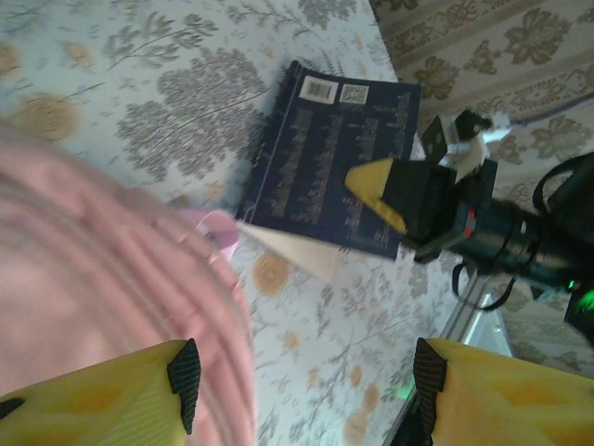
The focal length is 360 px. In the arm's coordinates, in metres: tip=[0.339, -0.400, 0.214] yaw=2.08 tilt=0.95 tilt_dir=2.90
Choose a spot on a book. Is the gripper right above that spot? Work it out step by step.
Book: pixel (332, 124)
Going straight down, the gripper lands at: (145, 328)
Offset right in the picture: about 0.167 m
Offset up in the picture: about 0.167 m
Picture right, in the arm's axes = (cos(yaw), sin(yaw)) = (cos(2.08), sin(2.08)) = (-0.487, 0.873)
Picture up, in the arm's axes = (-sin(yaw), cos(yaw)) = (-0.873, -0.487)
Move = offset right * picture right + offset up * picture up = 0.167 * (-0.487, 0.873) + 0.167 * (-0.873, -0.487) = (-0.227, 0.064) m
Target = tip + move = (0.339, -0.400) + (-0.227, 0.064) = (0.112, -0.336) m
Distance to move = sqrt((-0.227)^2 + 0.064^2) = 0.236 m
Lined up (within 0.02 m)? 0.236 >= 0.02, so no
